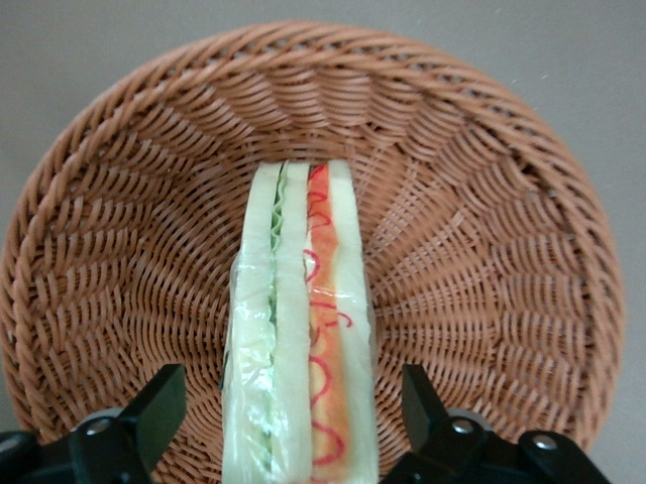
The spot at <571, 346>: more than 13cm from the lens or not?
Yep
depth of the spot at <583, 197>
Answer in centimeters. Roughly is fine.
17cm
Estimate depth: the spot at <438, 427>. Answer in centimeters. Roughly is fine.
11cm
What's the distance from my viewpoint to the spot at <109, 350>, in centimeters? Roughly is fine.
22cm
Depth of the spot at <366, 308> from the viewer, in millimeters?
152mm
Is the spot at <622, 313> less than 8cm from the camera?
Nope
